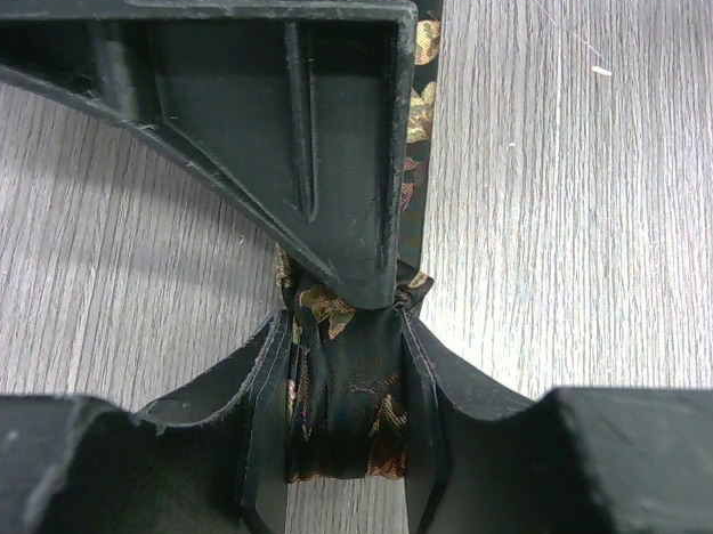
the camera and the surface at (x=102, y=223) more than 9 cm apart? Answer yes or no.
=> Yes.
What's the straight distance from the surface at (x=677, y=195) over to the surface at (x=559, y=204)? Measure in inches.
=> 2.0
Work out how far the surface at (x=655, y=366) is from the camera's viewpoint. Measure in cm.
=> 16.3
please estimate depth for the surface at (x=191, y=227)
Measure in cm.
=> 16.0
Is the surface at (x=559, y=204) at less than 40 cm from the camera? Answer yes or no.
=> Yes.
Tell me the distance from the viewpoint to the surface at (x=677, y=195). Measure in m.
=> 0.177
